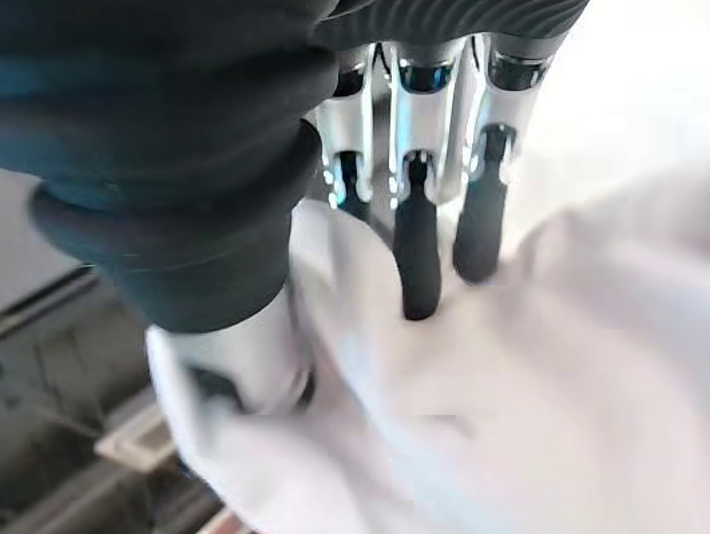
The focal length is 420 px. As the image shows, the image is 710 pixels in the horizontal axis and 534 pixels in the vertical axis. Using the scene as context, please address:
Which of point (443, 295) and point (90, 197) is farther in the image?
point (443, 295)

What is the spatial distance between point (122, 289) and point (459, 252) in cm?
8.9

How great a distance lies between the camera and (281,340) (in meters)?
0.091

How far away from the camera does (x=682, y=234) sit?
14.6cm

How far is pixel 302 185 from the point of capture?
0.074 metres

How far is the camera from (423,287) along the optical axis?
11.5 centimetres

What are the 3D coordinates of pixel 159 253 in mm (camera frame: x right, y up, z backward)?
(-29, 2, -63)

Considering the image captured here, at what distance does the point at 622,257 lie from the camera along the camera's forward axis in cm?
12.2

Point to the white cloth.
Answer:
(544,412)

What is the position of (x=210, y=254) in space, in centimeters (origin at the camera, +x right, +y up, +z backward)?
(-2.2, 0.2, -6.6)

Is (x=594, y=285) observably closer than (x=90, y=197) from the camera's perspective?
No

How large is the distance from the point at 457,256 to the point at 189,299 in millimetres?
80

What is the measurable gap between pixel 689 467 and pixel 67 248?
0.453 feet

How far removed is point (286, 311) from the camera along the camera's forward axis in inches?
3.63

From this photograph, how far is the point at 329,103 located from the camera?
12.6 cm

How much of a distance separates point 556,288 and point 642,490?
0.169ft

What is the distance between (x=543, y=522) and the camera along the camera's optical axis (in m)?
0.094

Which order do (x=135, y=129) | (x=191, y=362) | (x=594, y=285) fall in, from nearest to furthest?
(x=135, y=129) → (x=191, y=362) → (x=594, y=285)
